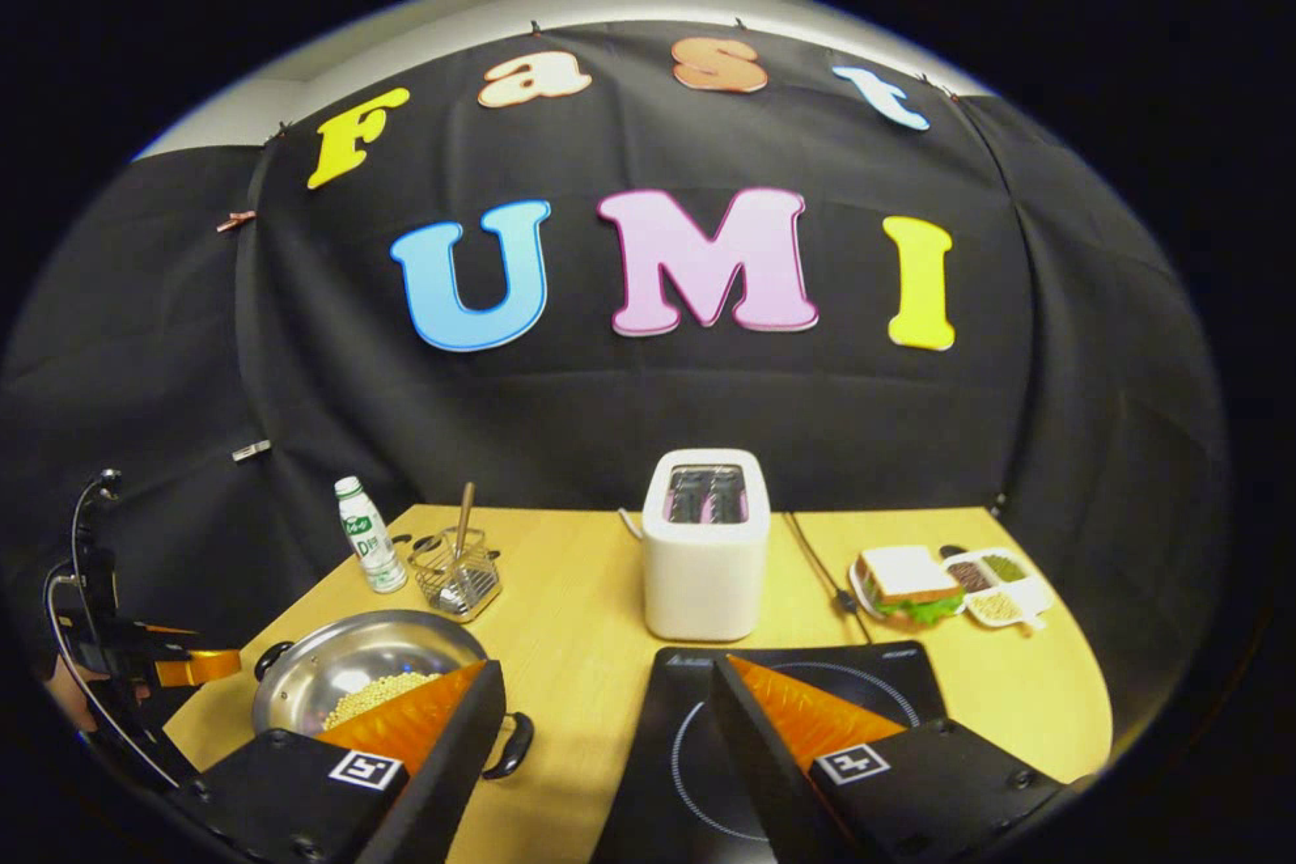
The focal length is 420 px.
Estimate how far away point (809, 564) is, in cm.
54.4
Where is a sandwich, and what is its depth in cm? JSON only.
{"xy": [905, 580], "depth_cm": 39.2}
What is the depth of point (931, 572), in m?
0.387
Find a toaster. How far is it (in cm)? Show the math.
Pixel: (703, 542)
Edges: (643, 544), (767, 544)
Apparent size = 767 - 643 = 124 px
True size ≈ 11.8 cm
Distance from the camera = focal length · true size / apparent size = 420 · 11.8 / 124 = 40.0 cm
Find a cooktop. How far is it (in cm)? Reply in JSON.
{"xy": [708, 754], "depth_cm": 25.6}
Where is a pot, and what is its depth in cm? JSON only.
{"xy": [369, 666], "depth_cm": 37.4}
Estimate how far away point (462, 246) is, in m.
0.655
